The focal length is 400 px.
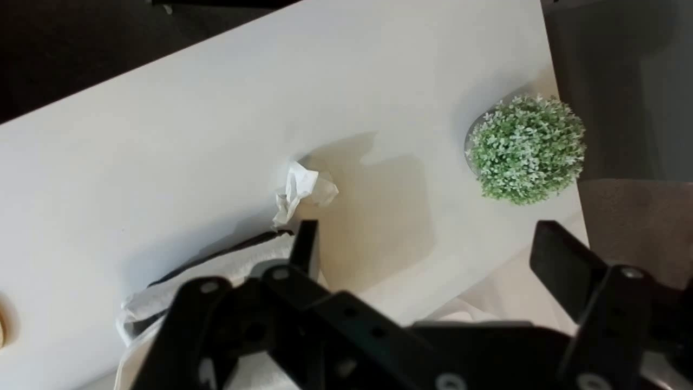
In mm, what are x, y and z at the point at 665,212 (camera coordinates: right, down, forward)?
(1419, 73, 1785)

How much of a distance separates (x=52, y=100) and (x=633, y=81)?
131.5 cm

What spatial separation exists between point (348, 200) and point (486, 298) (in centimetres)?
26.5

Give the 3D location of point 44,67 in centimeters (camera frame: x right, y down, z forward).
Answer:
(-73.4, -31.0, 96.0)

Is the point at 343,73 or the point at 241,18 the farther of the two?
the point at 241,18

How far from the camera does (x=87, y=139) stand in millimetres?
383

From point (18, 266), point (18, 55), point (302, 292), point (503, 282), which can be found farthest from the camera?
point (18, 55)

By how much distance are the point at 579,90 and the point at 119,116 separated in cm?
92.8

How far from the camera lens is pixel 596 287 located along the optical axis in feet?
0.364

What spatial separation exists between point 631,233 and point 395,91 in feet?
5.870

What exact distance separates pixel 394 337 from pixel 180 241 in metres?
0.394

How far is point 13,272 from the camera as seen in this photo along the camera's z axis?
390mm

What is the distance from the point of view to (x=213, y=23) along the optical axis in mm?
1045

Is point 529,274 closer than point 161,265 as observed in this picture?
No

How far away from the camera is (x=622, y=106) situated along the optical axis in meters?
0.847

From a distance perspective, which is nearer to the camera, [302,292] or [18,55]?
[302,292]

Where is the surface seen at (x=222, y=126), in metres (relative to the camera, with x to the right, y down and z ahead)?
(-0.132, -0.073, 0.414)

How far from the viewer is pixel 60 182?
38.4cm

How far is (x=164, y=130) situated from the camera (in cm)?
39.9

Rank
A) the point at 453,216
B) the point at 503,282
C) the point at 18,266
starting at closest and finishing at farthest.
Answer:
the point at 18,266 → the point at 453,216 → the point at 503,282

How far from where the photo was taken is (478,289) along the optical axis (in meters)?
0.567

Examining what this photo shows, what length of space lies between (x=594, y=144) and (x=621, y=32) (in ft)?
0.864

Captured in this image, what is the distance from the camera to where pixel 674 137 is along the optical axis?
2.600ft
